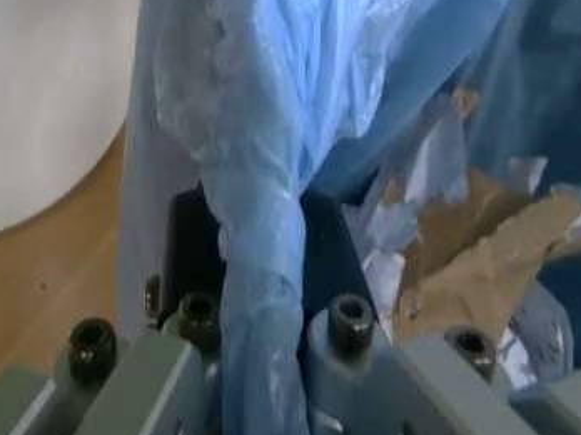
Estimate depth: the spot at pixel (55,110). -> 37.5 centimeters.
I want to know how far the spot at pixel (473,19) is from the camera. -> About 16.9 centimeters from the camera.
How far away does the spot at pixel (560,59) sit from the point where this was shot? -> It's about 20.6 centimeters away.
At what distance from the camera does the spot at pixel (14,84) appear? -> 33.0 centimeters, roughly.
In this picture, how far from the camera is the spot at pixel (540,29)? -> Estimated at 20.3 centimeters.
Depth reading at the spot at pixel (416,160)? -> Maybe 20.9 centimeters.
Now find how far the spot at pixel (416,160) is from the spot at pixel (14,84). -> It's about 26.2 centimeters.
